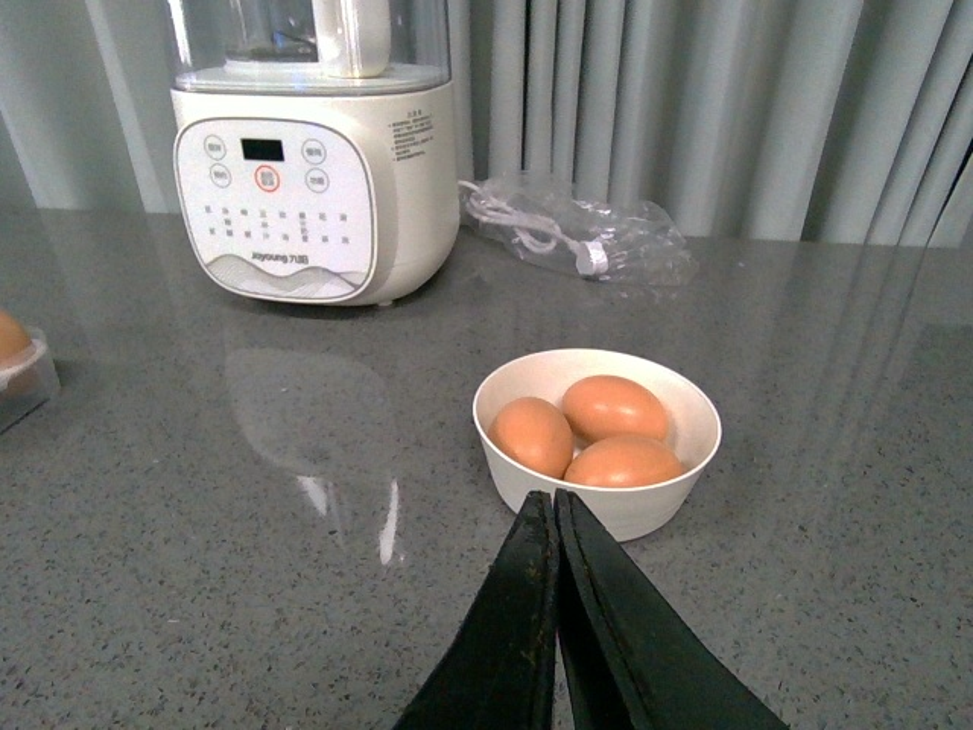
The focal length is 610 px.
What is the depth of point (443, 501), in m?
0.307
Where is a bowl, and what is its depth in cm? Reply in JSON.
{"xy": [633, 510], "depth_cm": 25.8}
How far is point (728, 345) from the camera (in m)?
0.459
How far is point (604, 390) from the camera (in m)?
0.322
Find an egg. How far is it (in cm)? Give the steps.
Position in the image: (528, 429)
Edge pixels: (497, 415), (572, 452)
Size in pixels = sqrt((572 - 497)^2 + (452 - 415)^2) = 84 px
Actual size ≈ 4.2 cm
Distance = focal length * actual size / size in pixels = 610 * 4.2 / 84 = 30.5 cm
